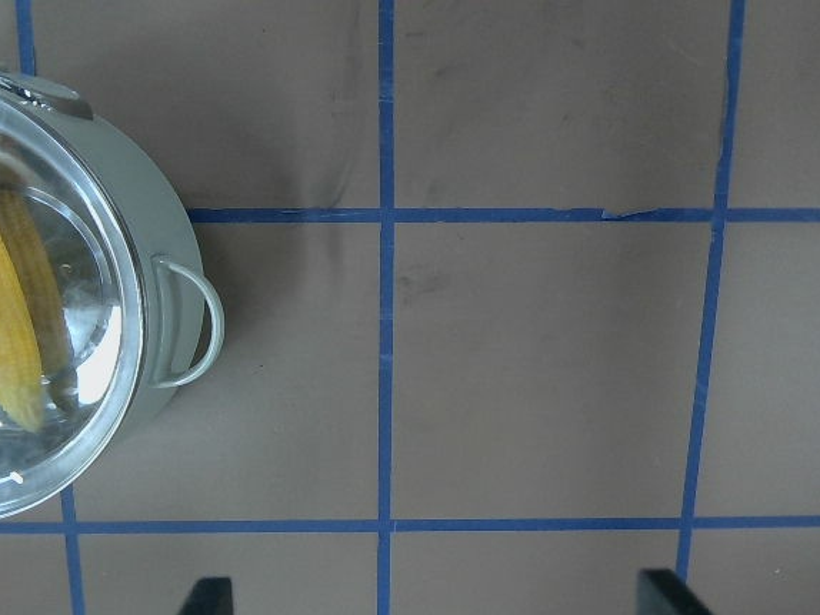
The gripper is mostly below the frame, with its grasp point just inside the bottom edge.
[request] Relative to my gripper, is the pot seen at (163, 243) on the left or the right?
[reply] That's left.
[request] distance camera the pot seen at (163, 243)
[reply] About 37.6 cm from the camera.
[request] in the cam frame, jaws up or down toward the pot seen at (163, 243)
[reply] Needs to go up.
